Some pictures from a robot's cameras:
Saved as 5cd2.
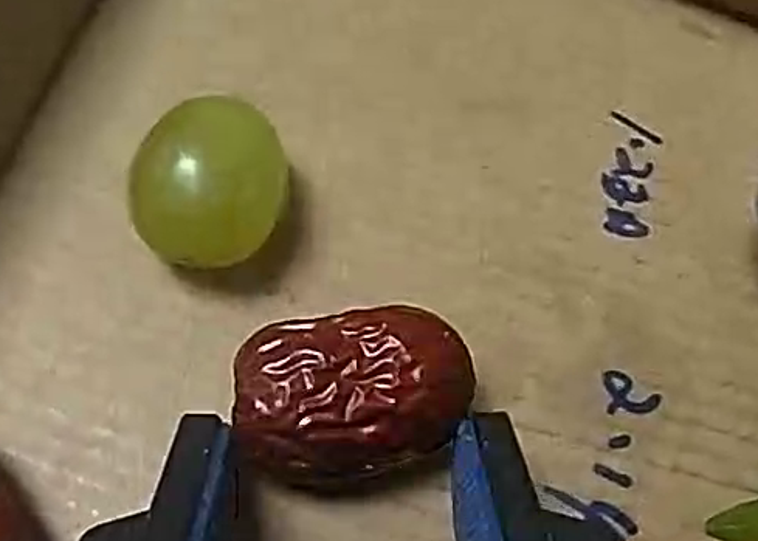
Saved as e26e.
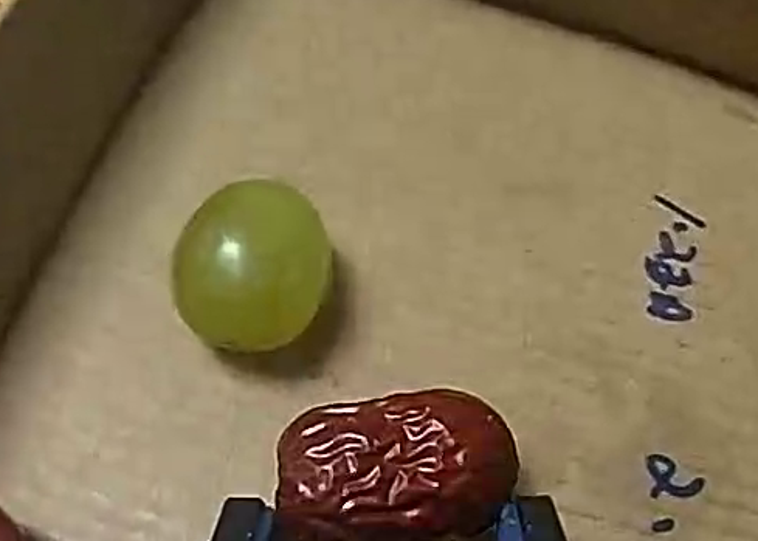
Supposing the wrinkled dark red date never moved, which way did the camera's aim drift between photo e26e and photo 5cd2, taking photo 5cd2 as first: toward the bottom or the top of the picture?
The top
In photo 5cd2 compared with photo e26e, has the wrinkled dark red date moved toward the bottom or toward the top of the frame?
Toward the top
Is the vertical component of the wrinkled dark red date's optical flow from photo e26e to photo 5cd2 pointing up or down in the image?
Up
